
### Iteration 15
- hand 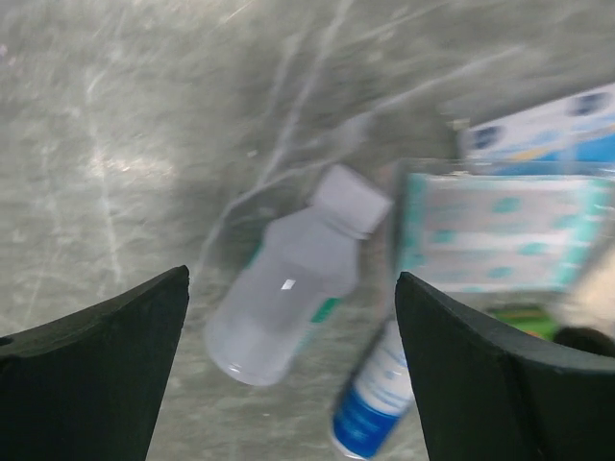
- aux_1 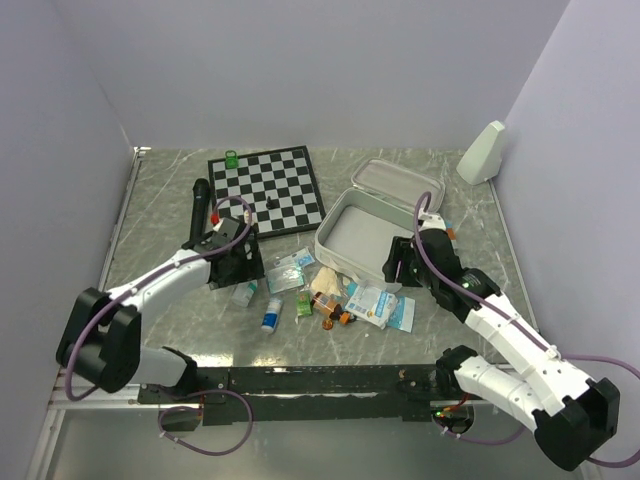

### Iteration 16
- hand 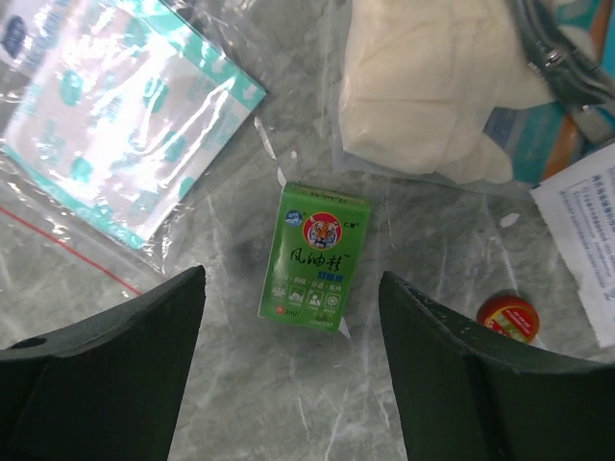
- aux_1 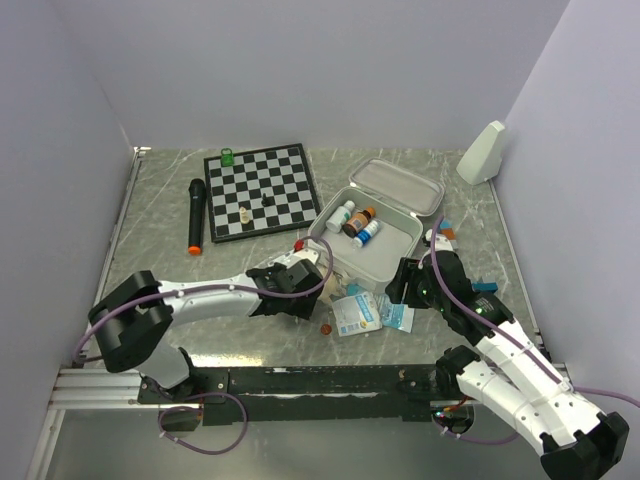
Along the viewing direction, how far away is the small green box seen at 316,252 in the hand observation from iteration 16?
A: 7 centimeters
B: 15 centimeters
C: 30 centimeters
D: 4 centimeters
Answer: B: 15 centimeters
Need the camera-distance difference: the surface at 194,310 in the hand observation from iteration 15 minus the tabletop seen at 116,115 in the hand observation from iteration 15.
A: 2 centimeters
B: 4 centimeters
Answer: B: 4 centimeters
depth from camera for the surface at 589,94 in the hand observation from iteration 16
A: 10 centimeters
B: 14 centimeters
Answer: B: 14 centimeters
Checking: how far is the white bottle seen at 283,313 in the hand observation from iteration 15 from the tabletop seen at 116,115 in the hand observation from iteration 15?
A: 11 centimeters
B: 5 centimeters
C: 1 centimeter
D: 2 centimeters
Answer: A: 11 centimeters
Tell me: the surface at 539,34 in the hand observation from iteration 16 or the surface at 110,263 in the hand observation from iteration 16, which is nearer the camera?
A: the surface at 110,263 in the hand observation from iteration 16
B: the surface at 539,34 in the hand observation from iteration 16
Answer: B: the surface at 539,34 in the hand observation from iteration 16
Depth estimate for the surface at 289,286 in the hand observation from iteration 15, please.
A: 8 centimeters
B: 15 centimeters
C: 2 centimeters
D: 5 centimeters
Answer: B: 15 centimeters
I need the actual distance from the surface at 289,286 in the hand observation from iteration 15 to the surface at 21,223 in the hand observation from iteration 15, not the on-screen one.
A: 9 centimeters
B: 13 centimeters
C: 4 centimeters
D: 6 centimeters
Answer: B: 13 centimeters
